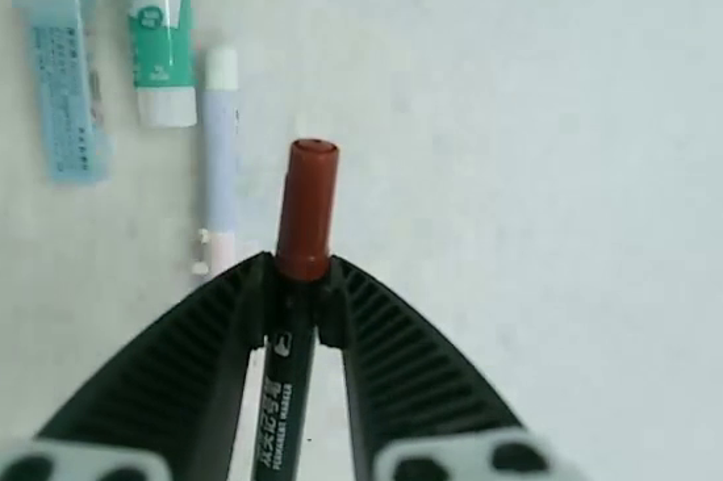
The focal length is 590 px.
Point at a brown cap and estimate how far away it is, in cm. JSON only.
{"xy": [309, 204], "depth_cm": 12.8}
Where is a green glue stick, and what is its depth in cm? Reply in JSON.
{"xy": [155, 7], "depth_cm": 20.7}
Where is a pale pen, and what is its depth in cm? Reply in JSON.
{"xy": [220, 138], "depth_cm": 23.9}
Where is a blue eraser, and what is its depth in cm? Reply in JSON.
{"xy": [66, 84], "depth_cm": 22.0}
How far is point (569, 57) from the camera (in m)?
0.255
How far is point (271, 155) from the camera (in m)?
0.245
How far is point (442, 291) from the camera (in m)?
0.273
